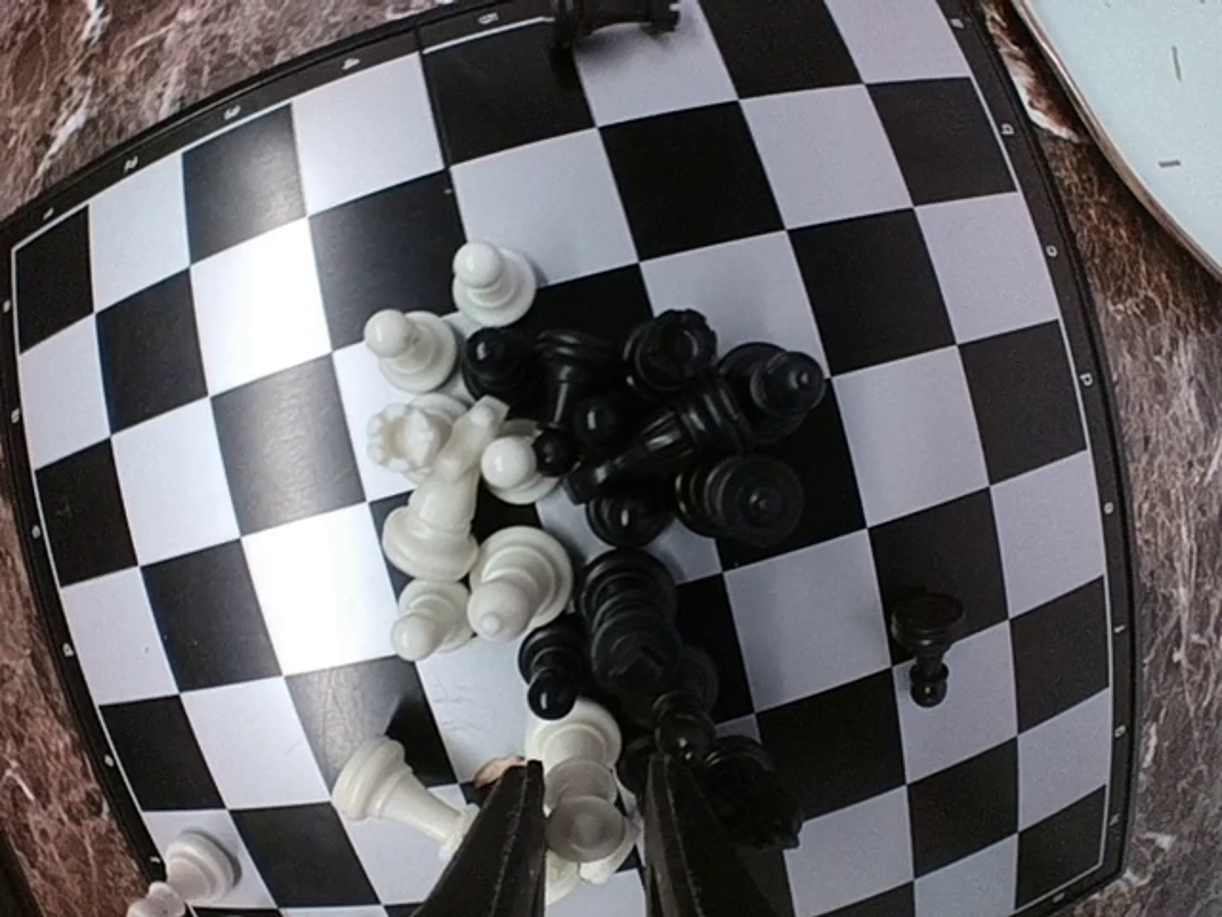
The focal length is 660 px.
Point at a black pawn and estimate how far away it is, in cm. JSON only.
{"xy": [739, 497], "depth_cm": 8.8}
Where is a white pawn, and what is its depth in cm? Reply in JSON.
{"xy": [524, 568], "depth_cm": 11.3}
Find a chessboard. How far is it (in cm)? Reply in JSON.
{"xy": [812, 172], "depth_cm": 12.4}
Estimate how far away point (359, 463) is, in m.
0.125
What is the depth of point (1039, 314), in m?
0.124
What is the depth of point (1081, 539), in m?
0.125
